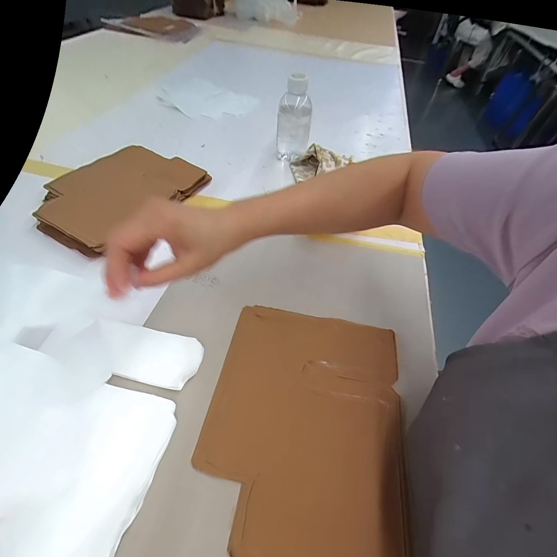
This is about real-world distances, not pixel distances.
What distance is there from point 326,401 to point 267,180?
1.605 feet

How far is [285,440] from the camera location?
29.2cm

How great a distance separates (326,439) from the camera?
0.294 m

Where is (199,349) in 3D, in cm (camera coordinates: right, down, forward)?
(-9.3, 8.3, 33.8)

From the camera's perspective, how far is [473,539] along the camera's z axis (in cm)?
16.3

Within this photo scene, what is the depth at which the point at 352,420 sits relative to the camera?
0.304 metres

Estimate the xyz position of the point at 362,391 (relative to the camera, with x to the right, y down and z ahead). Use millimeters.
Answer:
(94, 127, 322)

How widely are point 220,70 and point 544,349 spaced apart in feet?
3.217

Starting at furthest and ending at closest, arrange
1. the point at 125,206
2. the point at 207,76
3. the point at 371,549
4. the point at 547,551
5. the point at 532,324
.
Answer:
the point at 207,76, the point at 125,206, the point at 371,549, the point at 532,324, the point at 547,551

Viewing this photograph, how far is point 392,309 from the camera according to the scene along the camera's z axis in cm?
44.7

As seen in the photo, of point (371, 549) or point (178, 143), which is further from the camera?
point (178, 143)

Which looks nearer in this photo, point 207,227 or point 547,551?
point 547,551

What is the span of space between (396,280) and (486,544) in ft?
1.117

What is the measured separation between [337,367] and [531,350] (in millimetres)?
191

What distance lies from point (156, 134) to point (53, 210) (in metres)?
0.355

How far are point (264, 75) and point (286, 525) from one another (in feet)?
3.027

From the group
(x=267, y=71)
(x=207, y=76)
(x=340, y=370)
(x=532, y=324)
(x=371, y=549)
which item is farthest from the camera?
(x=207, y=76)

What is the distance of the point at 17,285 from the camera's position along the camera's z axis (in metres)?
0.393

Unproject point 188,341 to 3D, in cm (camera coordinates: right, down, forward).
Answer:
(-10.7, 7.5, 34.4)

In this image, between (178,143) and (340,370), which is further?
(178,143)

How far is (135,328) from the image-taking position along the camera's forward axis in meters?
0.353

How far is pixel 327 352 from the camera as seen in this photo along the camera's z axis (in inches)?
13.82

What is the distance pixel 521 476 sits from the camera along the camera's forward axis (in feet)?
0.518
